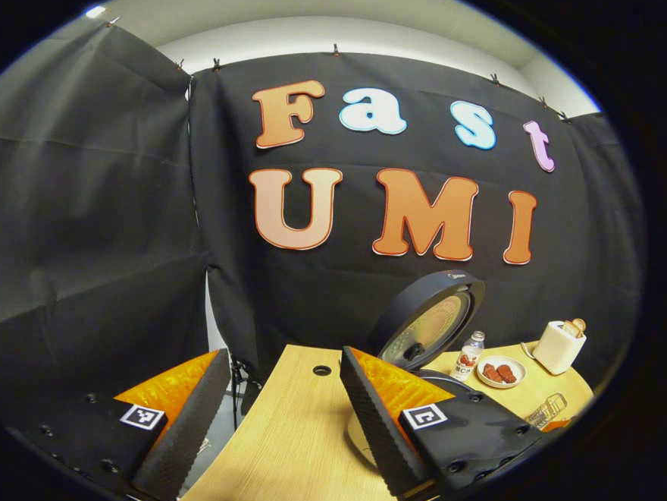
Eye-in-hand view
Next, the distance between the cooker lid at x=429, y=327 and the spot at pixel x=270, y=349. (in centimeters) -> 87 centimeters
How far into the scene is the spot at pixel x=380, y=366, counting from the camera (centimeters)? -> 12 centimeters
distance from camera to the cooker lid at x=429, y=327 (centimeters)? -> 38 centimeters
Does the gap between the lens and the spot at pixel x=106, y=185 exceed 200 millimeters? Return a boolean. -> True
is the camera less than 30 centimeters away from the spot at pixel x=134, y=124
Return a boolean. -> False
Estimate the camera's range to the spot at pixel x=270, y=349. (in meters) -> 1.02 meters
